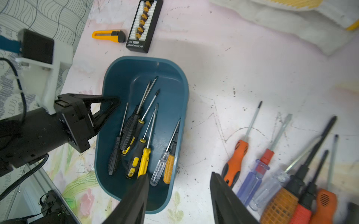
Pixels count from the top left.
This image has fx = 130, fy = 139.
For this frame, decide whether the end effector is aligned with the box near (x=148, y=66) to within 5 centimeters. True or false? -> False
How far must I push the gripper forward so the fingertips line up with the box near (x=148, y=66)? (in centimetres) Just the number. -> 19.0
